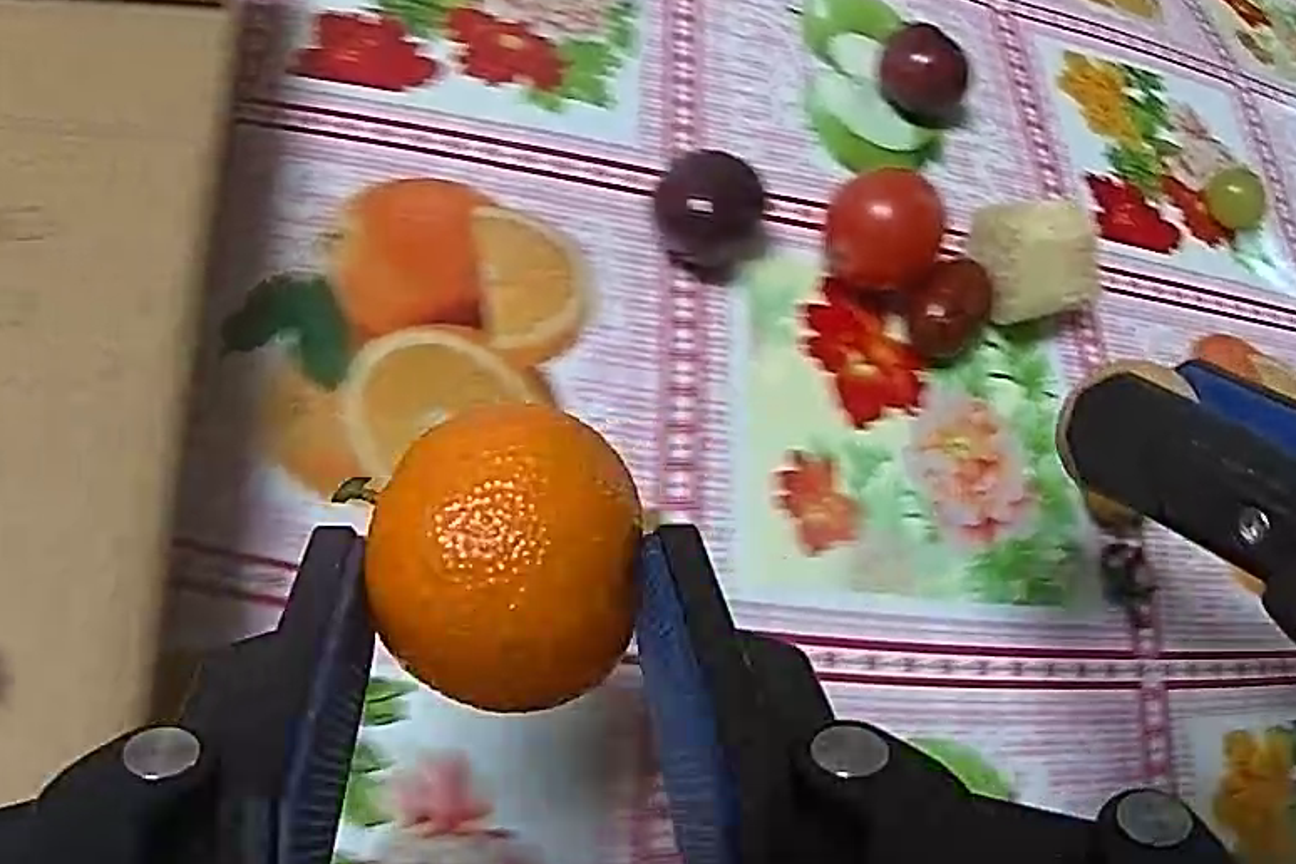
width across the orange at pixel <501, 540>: 2.9 cm
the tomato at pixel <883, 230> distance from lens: 23.5 cm
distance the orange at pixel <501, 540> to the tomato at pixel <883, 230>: 16.4 cm
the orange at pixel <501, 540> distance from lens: 10.5 cm
